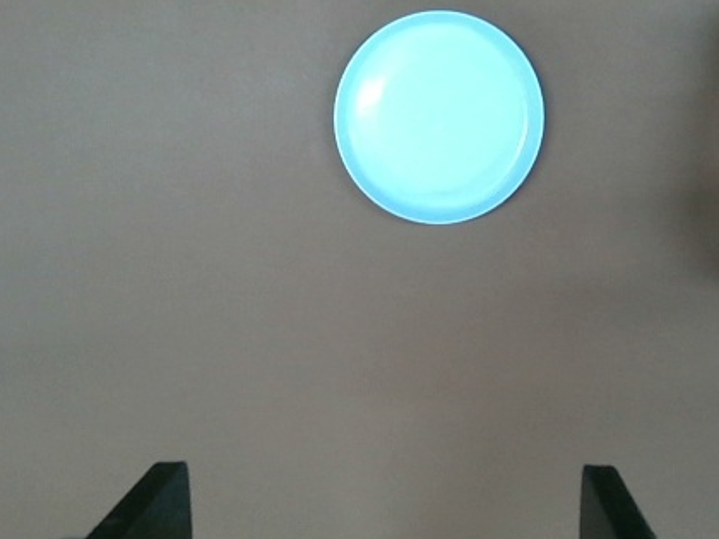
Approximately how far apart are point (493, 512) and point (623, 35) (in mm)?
478

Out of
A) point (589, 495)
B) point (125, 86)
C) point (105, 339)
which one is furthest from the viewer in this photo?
point (105, 339)

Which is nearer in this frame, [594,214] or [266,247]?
[594,214]

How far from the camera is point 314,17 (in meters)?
0.594

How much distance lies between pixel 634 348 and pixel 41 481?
0.625m

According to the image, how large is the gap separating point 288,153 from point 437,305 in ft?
0.656

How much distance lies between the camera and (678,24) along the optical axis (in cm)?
54.8

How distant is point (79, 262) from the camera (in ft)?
2.221

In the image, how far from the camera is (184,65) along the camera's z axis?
24.42 inches

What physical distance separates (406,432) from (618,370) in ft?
0.712

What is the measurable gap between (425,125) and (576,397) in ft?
0.982

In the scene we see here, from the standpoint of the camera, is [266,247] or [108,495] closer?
[266,247]

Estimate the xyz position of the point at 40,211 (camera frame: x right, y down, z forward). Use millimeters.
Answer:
(-307, -57, 671)

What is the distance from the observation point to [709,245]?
583mm

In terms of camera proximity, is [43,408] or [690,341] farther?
[43,408]

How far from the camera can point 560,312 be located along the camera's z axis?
0.617 meters

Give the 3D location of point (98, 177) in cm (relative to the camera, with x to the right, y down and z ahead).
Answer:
(-24.7, -8.9, 65.5)

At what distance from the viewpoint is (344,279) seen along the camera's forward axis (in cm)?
64.1

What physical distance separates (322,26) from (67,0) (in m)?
0.235

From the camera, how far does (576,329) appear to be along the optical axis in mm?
618

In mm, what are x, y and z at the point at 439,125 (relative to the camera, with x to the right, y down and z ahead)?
(72, -130, 591)

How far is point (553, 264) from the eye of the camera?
1.997 ft

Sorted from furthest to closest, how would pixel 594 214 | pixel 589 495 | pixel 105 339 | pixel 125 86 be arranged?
pixel 105 339 > pixel 125 86 > pixel 594 214 > pixel 589 495
